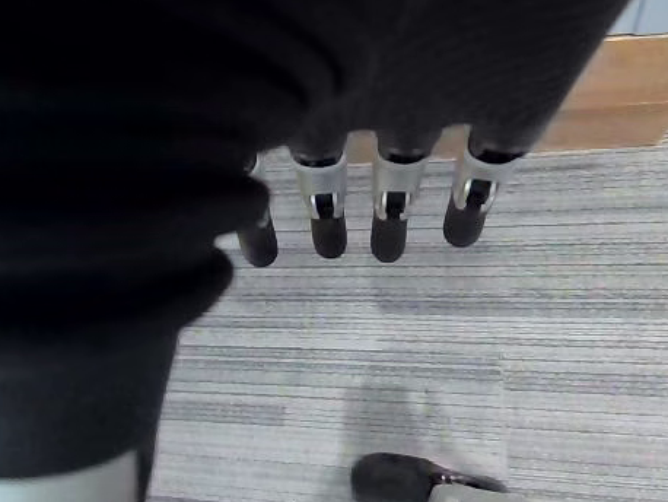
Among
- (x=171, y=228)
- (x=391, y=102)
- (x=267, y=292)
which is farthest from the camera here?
(x=267, y=292)

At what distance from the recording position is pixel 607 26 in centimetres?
8.3

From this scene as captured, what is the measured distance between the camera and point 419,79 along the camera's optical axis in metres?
0.087

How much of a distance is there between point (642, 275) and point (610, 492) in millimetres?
250

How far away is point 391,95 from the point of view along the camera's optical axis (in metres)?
0.093

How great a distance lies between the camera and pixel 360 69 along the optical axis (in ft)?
0.253

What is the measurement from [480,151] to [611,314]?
506mm

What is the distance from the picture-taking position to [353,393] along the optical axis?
0.565 metres

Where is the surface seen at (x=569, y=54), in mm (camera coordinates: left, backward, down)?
(-42, -86, -35)

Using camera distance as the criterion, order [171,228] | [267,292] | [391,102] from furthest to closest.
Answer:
[267,292] > [391,102] > [171,228]

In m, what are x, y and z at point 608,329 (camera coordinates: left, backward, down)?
(-0.321, -0.539, 0.092)

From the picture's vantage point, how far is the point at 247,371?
60.1 cm

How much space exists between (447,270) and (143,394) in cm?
56.4

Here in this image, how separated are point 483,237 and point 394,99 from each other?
1.765 ft

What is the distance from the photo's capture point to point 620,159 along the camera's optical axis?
60.0 cm

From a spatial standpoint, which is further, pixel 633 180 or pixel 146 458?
pixel 633 180

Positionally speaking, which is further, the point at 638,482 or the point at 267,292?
the point at 267,292

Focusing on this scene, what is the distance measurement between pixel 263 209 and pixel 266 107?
0.016 metres

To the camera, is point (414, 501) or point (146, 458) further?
point (414, 501)

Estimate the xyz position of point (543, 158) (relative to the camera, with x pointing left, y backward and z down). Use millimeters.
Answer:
(-276, -626, -121)

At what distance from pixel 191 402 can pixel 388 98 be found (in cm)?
59.5

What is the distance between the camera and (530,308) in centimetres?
56.1

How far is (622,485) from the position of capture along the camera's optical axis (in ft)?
1.605
